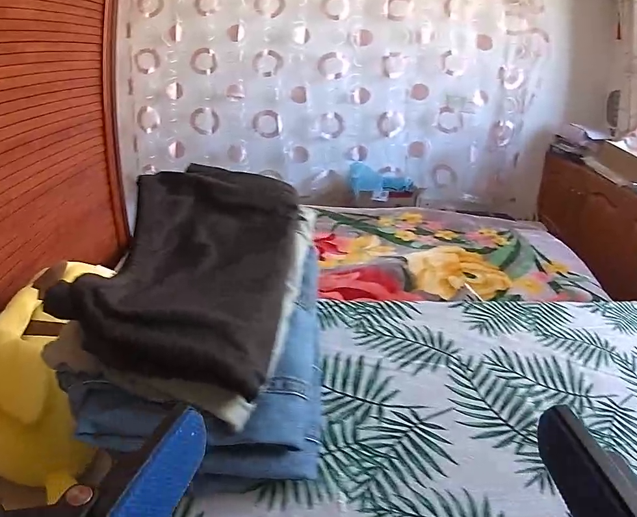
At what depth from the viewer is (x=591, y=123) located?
191.6 cm

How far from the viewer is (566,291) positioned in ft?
3.308

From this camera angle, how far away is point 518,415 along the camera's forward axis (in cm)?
29.7

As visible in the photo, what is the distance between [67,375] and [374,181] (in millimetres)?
1934

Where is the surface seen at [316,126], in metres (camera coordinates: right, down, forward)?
(-0.021, -0.678, 2.003)

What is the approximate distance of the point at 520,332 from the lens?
0.406m

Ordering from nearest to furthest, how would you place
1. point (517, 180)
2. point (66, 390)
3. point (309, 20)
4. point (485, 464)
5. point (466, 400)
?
point (66, 390) → point (485, 464) → point (466, 400) → point (309, 20) → point (517, 180)

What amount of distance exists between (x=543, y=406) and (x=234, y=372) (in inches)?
10.75

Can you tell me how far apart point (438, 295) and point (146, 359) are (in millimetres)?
887

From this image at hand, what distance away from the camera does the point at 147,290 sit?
242 millimetres

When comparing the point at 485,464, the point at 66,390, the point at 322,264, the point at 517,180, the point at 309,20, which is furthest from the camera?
the point at 517,180

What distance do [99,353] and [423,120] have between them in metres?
2.046

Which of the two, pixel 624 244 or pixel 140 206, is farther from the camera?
pixel 624 244

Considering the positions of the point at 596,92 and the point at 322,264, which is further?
the point at 596,92

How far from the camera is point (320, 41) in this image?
5.935 feet

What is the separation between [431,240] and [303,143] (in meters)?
1.024

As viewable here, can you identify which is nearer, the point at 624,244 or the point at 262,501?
the point at 262,501

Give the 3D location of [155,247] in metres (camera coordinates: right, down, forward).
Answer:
(-0.127, -0.011, 0.295)

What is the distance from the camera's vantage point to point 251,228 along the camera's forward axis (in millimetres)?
322

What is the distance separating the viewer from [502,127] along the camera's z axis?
6.355 feet

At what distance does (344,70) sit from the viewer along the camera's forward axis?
187.7 cm

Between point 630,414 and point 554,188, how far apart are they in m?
2.036

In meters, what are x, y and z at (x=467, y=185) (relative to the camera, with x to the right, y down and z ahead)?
(0.803, -0.416, 2.086)
